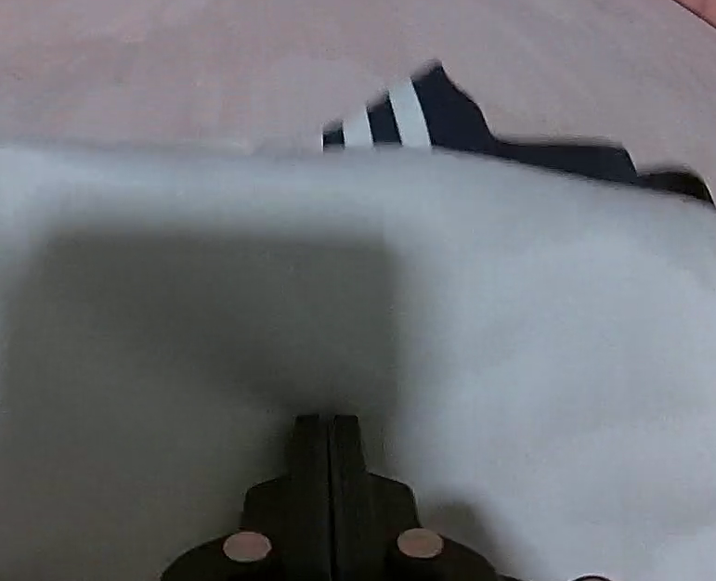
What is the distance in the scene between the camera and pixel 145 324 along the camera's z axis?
0.11m

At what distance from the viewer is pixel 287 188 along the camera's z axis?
13.4 centimetres

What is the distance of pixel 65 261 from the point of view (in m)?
0.11

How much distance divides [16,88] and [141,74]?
0.05 m

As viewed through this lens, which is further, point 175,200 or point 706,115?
point 706,115

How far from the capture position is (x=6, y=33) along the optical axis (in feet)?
0.57

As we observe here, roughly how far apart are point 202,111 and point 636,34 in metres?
0.31

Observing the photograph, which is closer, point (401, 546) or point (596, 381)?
point (401, 546)

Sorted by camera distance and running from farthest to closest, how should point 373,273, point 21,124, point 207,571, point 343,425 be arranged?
point 21,124, point 373,273, point 343,425, point 207,571

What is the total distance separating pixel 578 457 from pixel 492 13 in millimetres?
238

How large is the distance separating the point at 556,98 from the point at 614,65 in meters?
0.08

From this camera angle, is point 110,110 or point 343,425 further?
point 110,110

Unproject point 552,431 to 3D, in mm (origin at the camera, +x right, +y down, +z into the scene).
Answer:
(48, 34, 131)

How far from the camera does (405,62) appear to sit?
22.6 cm

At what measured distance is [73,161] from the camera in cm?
11.8

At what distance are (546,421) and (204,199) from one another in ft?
0.32

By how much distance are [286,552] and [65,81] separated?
0.17m

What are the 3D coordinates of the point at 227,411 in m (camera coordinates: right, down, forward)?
(-0.027, 0.025, 0.114)

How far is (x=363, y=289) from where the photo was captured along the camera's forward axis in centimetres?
13.1

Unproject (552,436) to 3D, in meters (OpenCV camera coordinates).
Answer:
(0.048, 0.035, 0.131)

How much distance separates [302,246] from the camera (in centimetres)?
12.9

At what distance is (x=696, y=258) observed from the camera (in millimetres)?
160

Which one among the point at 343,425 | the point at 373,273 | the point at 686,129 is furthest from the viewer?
the point at 686,129
